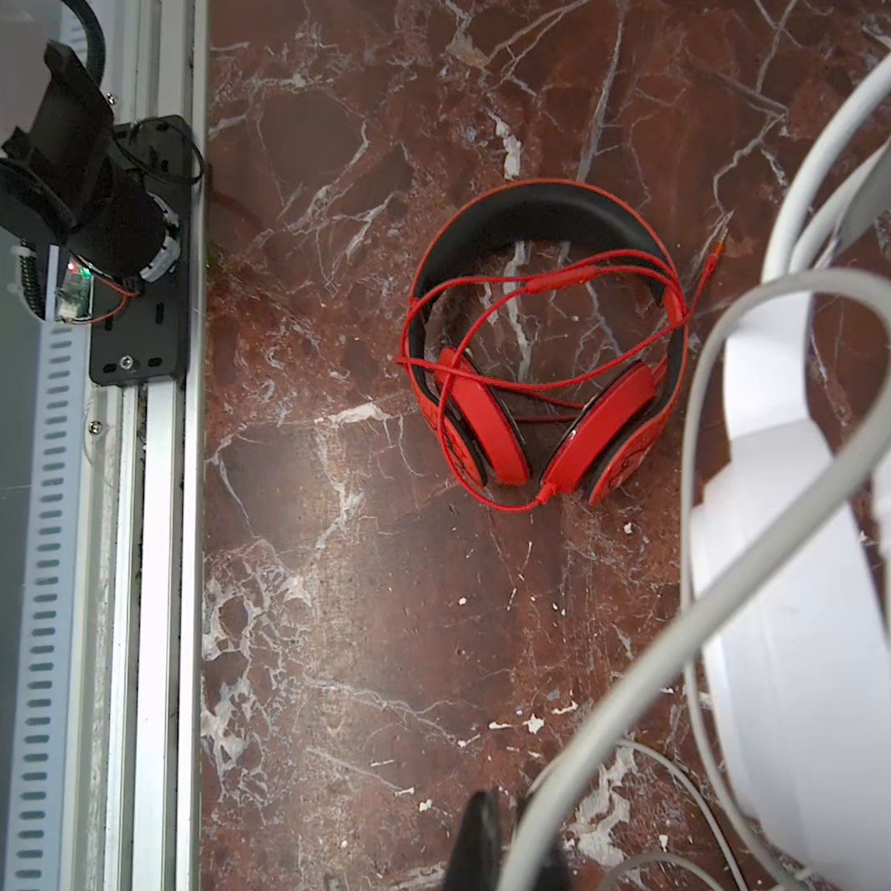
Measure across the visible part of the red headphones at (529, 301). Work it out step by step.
Physical span ≈ 20.0 cm
Endpoints: (477, 197), (620, 483)
Span in the image = sqrt((620 - 477)^2 + (483 - 197)^2) = 320 px
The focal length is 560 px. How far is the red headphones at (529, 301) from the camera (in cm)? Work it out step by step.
Depth = focal length * physical span / span in the image = 560 * 20.0 / 320 = 35.0 cm
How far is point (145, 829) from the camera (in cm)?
36.3
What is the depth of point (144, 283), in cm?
41.4
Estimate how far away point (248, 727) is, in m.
0.36
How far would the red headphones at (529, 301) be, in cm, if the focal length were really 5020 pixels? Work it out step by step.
Depth = focal length * physical span / span in the image = 5020 * 20.0 / 320 = 313.8 cm
